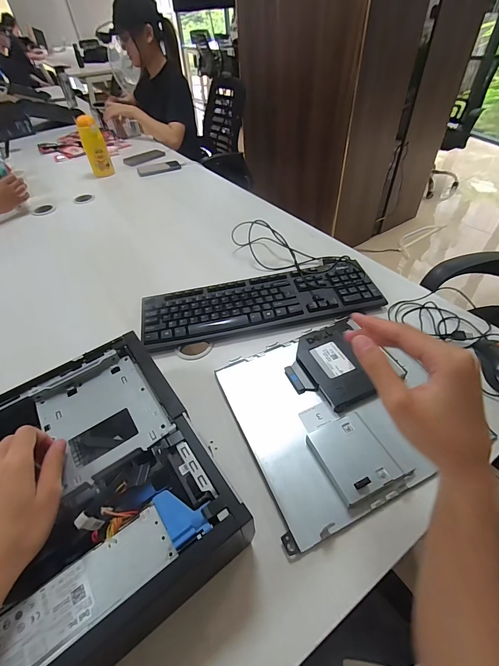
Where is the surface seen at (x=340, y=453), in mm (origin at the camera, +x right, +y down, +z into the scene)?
(113, 150, 387)

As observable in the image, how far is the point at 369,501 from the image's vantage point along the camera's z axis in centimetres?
35.4

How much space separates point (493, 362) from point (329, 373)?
0.25m

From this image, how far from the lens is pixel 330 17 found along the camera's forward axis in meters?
1.40

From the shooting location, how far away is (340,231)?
195.3cm

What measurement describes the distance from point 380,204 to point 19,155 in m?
1.97

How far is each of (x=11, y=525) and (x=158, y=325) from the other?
1.141ft

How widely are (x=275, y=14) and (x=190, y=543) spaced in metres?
2.24

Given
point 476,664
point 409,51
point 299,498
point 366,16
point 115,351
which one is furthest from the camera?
point 409,51

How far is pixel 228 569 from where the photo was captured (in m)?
0.33

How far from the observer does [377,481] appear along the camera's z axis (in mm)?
358

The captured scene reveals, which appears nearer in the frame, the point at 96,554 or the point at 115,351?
the point at 96,554

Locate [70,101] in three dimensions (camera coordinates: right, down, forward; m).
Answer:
(-1.224, -1.584, 2.126)

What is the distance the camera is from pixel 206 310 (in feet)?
1.86

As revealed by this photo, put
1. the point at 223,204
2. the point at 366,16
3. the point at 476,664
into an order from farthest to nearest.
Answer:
the point at 366,16 → the point at 223,204 → the point at 476,664

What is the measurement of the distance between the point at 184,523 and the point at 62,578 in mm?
110

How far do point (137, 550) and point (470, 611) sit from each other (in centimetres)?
26.7

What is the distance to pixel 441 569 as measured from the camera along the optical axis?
247 millimetres

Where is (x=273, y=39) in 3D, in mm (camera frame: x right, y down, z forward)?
(128, -1567, 1658)

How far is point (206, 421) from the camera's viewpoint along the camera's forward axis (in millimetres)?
443

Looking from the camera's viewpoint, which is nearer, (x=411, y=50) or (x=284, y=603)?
(x=284, y=603)

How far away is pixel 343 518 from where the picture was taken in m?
0.35

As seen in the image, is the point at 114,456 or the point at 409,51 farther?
the point at 409,51
